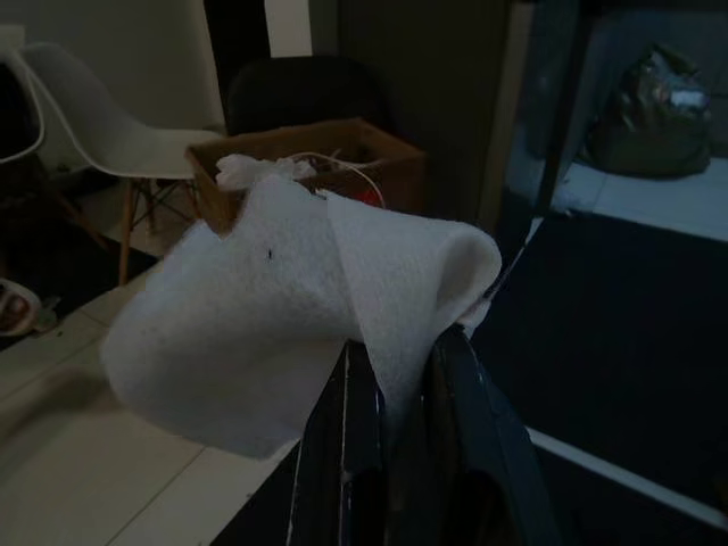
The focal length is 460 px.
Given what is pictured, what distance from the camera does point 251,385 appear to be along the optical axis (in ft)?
0.35

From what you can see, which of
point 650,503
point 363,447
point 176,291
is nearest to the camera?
point 363,447

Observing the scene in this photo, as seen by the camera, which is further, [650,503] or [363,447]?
[650,503]

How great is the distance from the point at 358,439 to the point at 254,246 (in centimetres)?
4.2

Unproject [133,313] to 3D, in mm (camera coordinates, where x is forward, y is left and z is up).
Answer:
(104, 52, -11)

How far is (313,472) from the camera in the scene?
66mm

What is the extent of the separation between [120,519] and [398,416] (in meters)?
1.11

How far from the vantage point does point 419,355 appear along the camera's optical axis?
0.266 ft

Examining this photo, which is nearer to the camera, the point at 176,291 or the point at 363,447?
the point at 363,447

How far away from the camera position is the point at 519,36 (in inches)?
40.48

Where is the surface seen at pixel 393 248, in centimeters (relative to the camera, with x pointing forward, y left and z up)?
(8.4, -0.5, 0.3)

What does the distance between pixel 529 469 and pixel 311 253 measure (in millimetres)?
50

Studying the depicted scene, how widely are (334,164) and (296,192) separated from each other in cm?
110.4

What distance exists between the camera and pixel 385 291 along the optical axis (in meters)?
0.08

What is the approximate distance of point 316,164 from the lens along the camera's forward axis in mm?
1172

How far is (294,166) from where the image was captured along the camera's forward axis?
38.90 inches

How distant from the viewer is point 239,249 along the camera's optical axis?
9.1cm

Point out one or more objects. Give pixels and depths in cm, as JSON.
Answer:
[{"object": "white tissue", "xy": [295, 330], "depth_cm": 8.8}]
